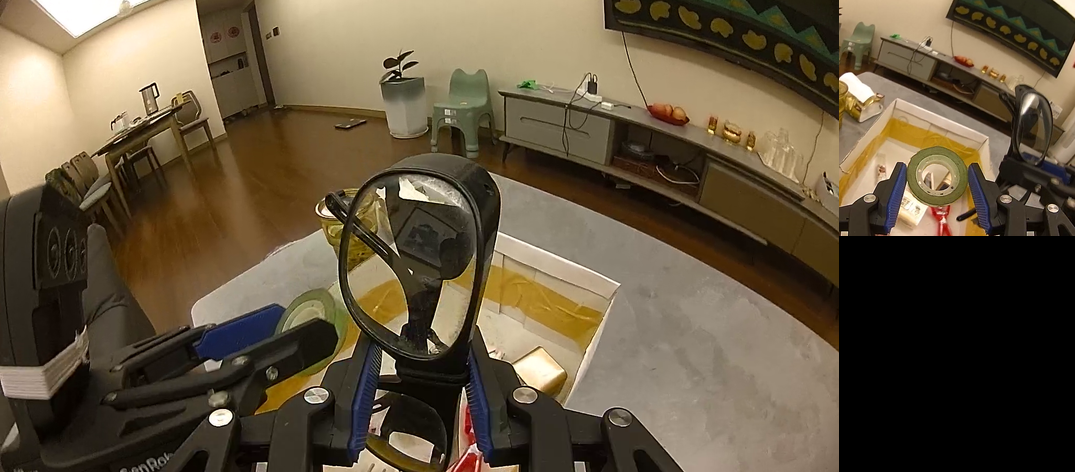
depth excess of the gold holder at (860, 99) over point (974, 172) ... 0.25 m
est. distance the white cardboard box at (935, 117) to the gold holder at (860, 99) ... 0.19 m
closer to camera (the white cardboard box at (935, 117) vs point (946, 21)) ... the white cardboard box at (935, 117)
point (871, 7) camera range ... 1.53 m
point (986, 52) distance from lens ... 1.75 m
